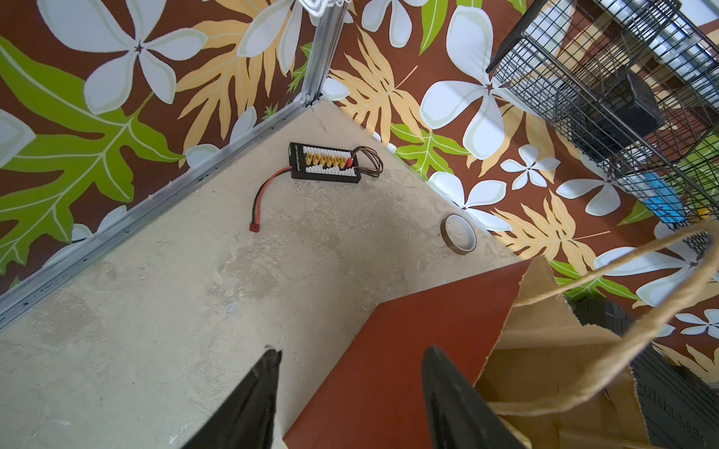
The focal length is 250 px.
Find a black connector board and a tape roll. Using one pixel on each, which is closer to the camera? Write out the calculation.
Black connector board: pixel (311, 162), depth ≈ 47.8 cm
Tape roll: pixel (453, 219), depth ≈ 58.1 cm
Depths: 47.8 < 58.1
Answer: black connector board
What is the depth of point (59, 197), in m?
0.272
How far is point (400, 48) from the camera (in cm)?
49.2
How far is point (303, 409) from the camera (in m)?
0.319
